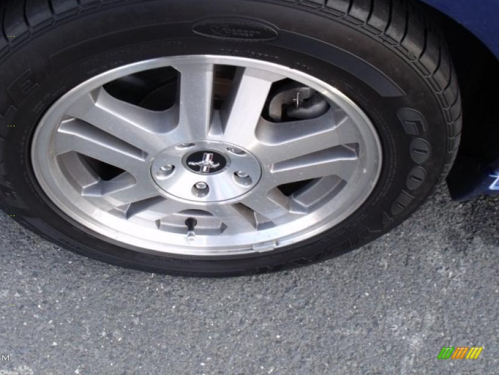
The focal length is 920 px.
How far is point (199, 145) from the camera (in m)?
1.332
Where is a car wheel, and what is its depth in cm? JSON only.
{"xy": [207, 112], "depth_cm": 127.3}
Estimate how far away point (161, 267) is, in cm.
150.5
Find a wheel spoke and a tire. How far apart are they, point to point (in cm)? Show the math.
Wheel spoke: pixel (124, 120), depth ≈ 130.0 cm
Tire: pixel (207, 24), depth ≈ 114.9 cm
Gap across the image ≈ 16.2 cm
Depth gap = 130.0 - 114.9 = 15.1 cm
Straight-line distance = √(gap across the image² + depth gap²) = √(16.2² + 15.1²) = 22.1 cm
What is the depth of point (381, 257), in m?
1.563
